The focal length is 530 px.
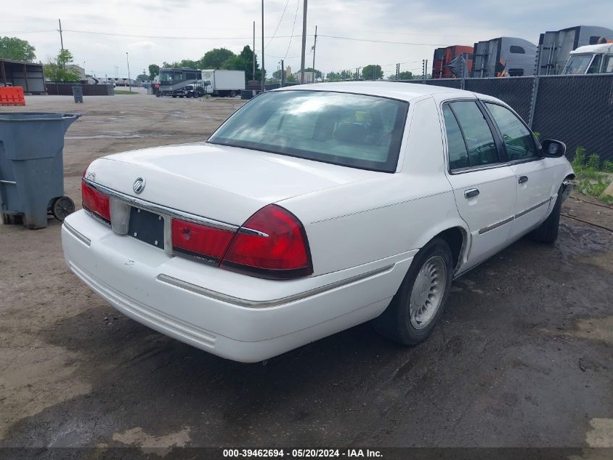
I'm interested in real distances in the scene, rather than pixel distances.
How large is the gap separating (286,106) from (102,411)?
2318 millimetres

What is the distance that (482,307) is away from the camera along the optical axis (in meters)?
4.27

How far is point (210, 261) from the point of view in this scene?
2.52 metres

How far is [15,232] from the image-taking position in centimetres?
579

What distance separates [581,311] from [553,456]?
6.65 ft

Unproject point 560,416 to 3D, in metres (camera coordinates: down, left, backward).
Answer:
(1.01, -1.38, -2.87)

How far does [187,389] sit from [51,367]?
878mm

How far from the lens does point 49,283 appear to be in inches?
175

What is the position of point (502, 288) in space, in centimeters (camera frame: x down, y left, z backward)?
(52, -173, -467)

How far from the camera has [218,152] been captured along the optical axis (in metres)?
3.40

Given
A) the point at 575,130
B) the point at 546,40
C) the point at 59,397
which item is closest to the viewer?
the point at 59,397

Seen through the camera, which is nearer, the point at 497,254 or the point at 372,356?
the point at 372,356

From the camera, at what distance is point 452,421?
277 centimetres

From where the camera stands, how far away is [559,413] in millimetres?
2888

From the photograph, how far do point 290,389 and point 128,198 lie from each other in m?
1.39

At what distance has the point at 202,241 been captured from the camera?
99.6 inches

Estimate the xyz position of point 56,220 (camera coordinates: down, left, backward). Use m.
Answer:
(-0.11, 2.95, -6.24)

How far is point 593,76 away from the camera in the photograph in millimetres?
10613

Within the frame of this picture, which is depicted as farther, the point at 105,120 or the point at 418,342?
the point at 105,120

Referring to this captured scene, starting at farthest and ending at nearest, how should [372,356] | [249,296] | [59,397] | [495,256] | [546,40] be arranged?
[546,40], [495,256], [372,356], [59,397], [249,296]

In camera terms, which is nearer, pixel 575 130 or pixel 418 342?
pixel 418 342

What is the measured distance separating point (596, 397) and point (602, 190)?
21.8 ft

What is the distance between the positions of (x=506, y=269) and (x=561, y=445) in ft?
8.84
